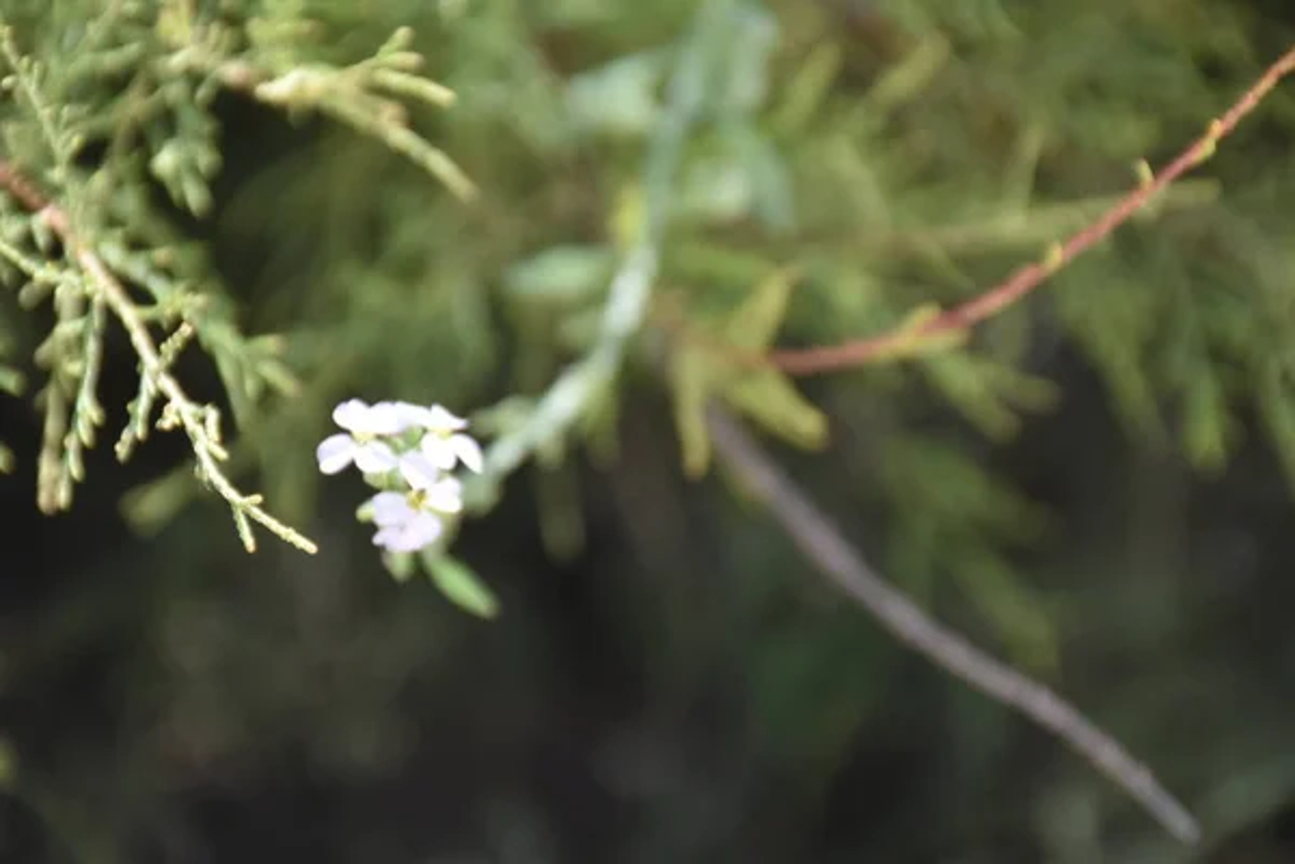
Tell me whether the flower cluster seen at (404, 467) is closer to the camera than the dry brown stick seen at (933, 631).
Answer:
Yes.
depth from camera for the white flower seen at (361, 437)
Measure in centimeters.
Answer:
27.6cm.
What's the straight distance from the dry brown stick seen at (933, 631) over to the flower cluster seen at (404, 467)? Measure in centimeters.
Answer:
11.1cm.
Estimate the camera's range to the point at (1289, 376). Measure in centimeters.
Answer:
41.5cm.
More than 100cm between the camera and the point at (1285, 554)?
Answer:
No.
